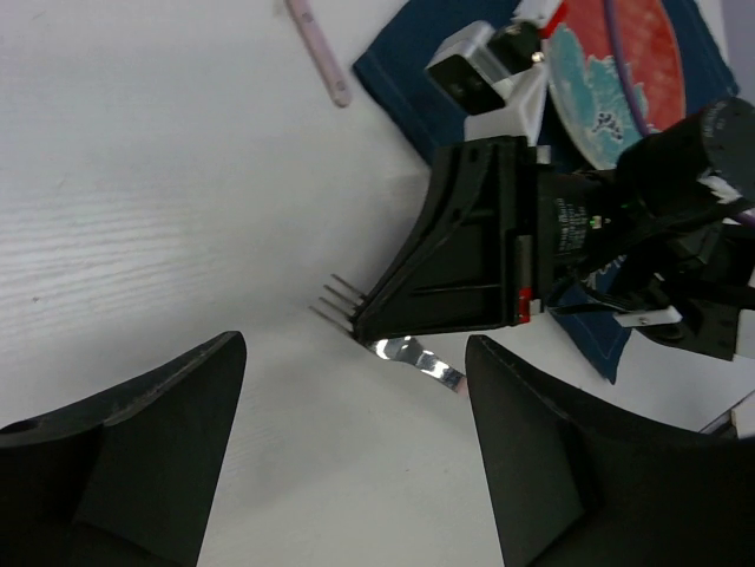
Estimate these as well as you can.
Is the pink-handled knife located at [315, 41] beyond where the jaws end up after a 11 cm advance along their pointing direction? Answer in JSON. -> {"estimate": true}
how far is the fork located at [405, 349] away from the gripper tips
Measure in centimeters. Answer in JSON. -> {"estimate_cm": 17.4}
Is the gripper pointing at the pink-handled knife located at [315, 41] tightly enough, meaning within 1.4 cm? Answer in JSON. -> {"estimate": false}
